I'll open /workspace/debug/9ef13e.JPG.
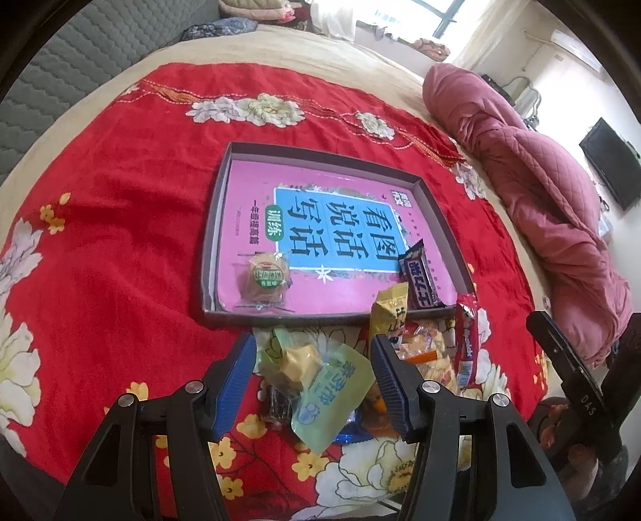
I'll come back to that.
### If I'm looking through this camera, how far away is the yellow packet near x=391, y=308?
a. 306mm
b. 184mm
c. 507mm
b.

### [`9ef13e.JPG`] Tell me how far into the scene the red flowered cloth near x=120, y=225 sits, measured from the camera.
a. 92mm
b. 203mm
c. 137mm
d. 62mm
b.

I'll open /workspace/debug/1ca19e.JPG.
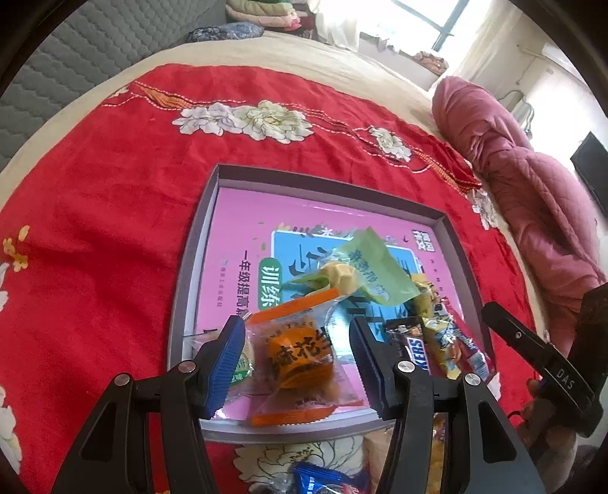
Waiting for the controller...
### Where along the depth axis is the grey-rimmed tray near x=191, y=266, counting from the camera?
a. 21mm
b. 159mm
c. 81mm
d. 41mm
b.

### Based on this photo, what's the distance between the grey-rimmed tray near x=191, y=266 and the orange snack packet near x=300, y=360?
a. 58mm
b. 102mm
b.

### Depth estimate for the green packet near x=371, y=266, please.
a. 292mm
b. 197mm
b.

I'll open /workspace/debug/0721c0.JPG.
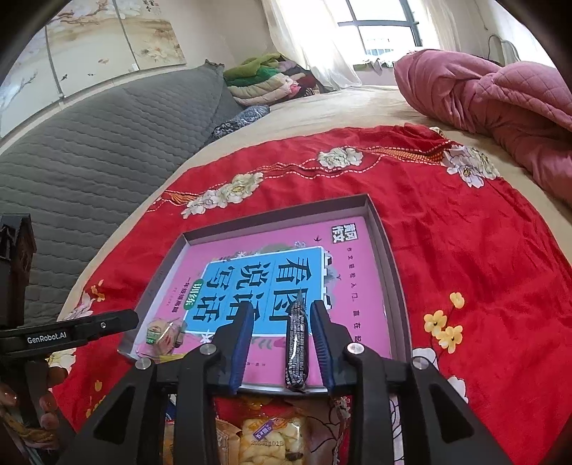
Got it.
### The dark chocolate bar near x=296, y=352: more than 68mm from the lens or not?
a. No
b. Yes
b.

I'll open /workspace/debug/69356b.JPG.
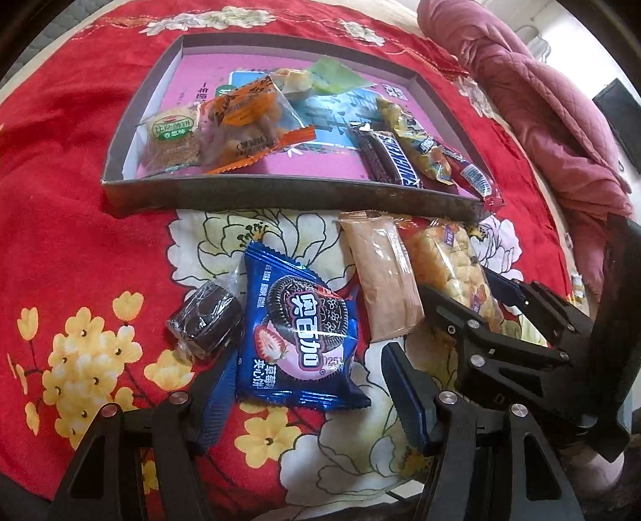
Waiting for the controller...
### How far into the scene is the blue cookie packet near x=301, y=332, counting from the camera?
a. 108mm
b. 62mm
a.

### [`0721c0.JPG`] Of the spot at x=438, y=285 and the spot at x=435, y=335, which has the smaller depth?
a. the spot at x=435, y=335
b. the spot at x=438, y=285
a.

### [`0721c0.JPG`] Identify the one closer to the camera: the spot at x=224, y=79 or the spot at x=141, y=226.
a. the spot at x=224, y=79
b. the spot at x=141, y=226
b.

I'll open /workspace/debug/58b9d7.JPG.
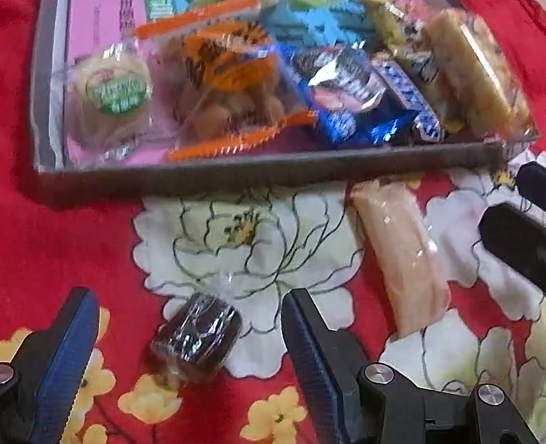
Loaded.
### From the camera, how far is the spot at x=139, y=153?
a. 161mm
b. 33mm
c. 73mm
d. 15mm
a.

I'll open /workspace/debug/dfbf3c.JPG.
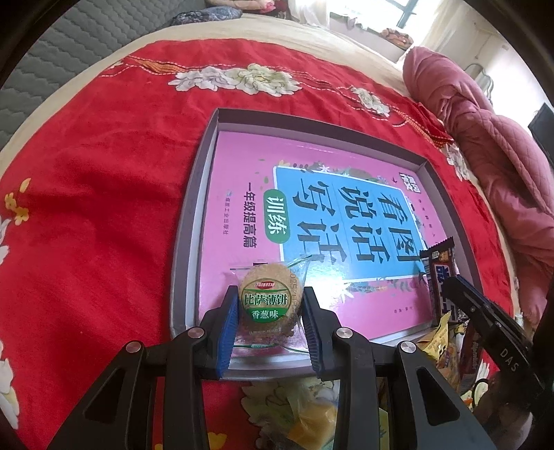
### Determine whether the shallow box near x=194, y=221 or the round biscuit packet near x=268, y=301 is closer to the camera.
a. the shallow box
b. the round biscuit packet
b.

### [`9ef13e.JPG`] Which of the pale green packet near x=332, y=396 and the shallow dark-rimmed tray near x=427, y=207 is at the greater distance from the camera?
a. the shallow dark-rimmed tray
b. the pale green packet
a.

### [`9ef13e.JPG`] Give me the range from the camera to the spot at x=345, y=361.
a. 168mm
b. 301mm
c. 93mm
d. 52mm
a.

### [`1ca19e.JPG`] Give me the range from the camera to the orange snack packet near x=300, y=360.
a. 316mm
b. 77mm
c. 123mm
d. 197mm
c.

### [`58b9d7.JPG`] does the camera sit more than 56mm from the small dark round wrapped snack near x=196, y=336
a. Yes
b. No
a.

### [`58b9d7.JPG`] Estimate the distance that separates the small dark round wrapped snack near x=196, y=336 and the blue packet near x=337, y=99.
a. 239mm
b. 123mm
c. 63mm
b.

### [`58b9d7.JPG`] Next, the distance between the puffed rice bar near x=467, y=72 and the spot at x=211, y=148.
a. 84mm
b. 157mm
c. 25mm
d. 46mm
b.

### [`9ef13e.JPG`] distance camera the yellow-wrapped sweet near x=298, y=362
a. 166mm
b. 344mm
a.

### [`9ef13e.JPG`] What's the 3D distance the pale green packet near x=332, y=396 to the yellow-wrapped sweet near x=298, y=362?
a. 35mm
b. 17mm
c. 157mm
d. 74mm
a.

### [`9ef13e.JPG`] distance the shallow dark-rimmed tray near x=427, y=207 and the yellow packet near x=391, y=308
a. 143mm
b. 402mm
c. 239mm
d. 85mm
c.

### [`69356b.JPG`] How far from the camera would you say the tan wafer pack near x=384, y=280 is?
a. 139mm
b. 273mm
a.

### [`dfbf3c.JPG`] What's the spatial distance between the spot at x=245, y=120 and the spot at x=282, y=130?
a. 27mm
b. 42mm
b.

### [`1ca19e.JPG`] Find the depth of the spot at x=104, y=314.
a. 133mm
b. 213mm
a.

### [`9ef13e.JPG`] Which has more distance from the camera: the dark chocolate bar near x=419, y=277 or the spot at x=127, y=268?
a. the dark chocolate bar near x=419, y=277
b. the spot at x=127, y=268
a.

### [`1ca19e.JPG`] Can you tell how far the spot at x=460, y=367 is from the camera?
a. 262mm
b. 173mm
b.

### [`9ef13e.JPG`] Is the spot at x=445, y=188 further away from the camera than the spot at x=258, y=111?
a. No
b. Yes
b.

